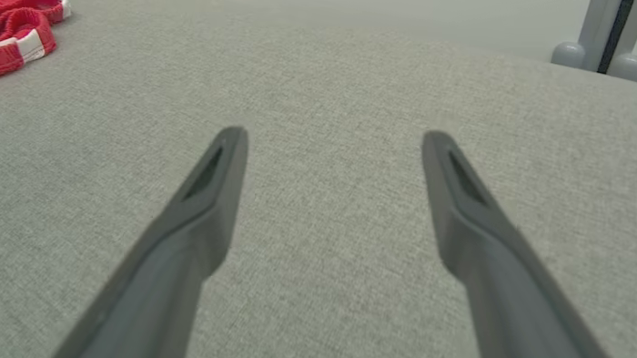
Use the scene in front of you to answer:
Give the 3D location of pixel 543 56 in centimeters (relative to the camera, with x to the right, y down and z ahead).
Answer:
(30.9, -16.7, 57.7)

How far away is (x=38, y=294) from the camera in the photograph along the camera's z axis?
0.691ft

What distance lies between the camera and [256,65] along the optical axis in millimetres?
339

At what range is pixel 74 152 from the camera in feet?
0.905

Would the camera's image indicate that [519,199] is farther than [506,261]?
Yes

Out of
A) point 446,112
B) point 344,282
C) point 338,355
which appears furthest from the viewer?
point 446,112

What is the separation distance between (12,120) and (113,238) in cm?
15.3

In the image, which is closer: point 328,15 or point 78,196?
point 78,196

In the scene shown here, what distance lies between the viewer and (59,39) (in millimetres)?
406

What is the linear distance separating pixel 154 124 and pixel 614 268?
0.264m

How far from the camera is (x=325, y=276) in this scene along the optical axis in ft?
0.658

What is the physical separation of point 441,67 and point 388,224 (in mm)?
162

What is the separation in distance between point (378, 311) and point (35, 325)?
0.475 ft

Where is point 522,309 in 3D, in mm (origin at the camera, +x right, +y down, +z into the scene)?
(30, 19, 67)

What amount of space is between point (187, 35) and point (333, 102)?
0.599 feet

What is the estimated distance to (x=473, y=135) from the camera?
258 mm

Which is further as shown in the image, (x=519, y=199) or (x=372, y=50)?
(x=372, y=50)

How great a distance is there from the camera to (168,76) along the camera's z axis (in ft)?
1.097

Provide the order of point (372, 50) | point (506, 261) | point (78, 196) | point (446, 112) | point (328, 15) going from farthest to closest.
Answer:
point (328, 15) → point (372, 50) → point (446, 112) → point (78, 196) → point (506, 261)

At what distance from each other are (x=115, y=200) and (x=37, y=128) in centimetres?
10.5

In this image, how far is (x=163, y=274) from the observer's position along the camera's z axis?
0.238 ft

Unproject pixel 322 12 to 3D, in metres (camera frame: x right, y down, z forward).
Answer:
(0.007, -0.289, 0.742)

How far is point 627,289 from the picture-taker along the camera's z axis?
18.2 centimetres
